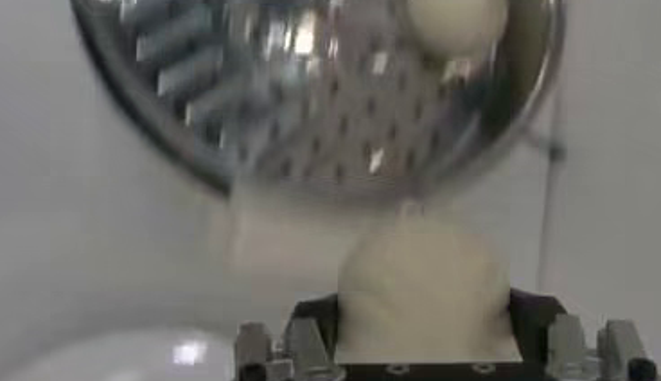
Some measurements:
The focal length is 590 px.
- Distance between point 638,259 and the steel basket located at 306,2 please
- 41.3 centimeters.
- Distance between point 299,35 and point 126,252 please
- 22.4 centimeters.
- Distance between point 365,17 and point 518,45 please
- 10.6 centimeters.
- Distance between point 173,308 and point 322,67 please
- 23.2 centimeters.
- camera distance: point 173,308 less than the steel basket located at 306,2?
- No.
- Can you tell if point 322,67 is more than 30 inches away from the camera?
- No.
